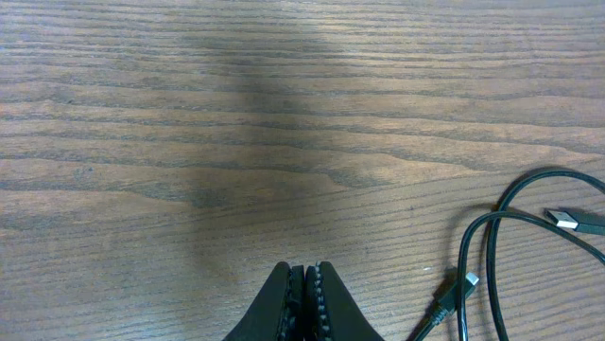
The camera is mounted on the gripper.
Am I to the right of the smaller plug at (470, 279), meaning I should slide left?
no
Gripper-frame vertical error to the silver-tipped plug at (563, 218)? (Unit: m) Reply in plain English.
The TCP, moving up or down in the gripper's frame to center on the silver-tipped plug at (563, 218), needs to go 0.043 meters down.
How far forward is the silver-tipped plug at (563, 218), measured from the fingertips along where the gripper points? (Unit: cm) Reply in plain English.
For the fingertips to be even with the silver-tipped plug at (563, 218), the arm must advance 9.5 centimeters.
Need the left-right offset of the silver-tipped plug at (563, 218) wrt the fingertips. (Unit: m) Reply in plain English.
Taken left-right from the claw, the silver-tipped plug at (563, 218) is located 0.170 meters right.
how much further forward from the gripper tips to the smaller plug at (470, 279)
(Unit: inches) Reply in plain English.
Projected onto the approach axis, the distance from the fingertips to the smaller plug at (470, 279) comes to 2.4 inches.
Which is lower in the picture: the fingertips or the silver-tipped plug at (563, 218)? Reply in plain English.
The fingertips are lower in the picture.
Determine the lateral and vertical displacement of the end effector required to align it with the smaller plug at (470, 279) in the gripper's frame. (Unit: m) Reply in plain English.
The alignment correction needed for the smaller plug at (470, 279) in the gripper's frame is 0.097 meters right and 0.063 meters down.
